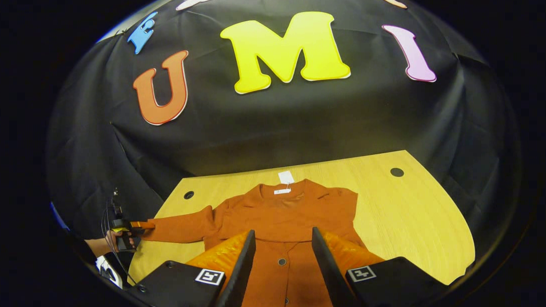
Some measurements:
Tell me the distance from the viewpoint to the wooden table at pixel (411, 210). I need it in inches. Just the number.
11.9
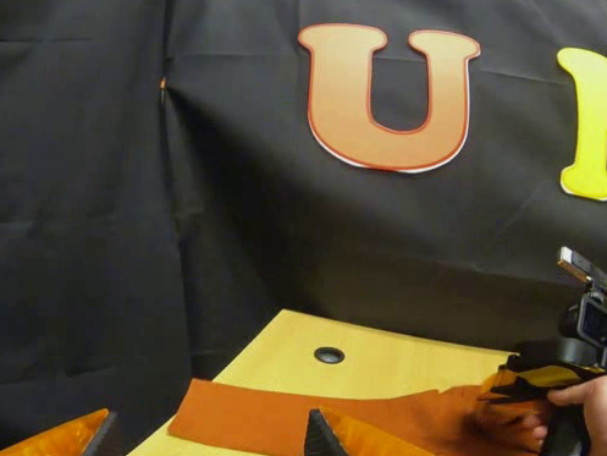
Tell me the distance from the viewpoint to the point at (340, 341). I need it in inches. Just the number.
26.5
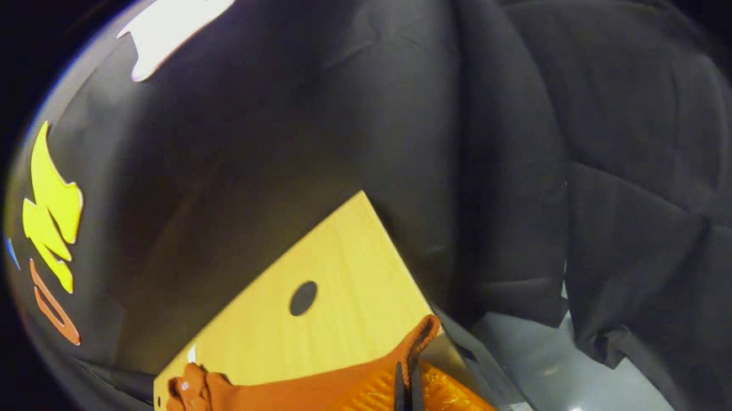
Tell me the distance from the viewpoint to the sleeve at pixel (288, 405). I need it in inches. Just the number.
7.6
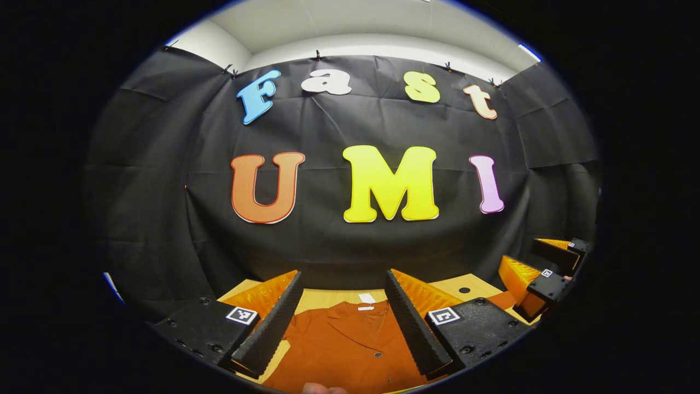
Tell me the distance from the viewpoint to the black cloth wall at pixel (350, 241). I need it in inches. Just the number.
22.8
